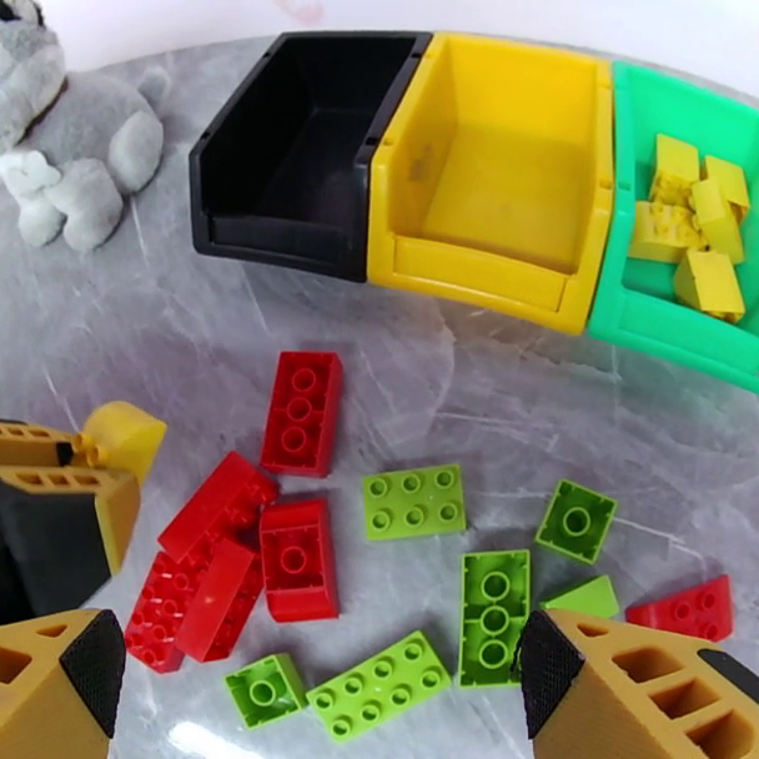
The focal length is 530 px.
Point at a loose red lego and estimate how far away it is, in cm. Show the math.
Location: (300, 412)
Opposite edges: (269, 407), (337, 418)
Size in the image = sqrt((337 - 269)^2 + (418 - 407)^2) = 69 px
Real size: about 3.6 cm
Distance from the camera = focal length * real size / size in the image = 530 * 3.6 / 69 = 27.7 cm
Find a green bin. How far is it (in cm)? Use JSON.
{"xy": [678, 342], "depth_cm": 21.3}
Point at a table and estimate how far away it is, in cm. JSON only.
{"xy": [577, 412], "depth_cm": 25.2}
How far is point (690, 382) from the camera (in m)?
0.237
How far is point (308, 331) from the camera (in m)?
0.315
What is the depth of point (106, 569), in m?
0.169
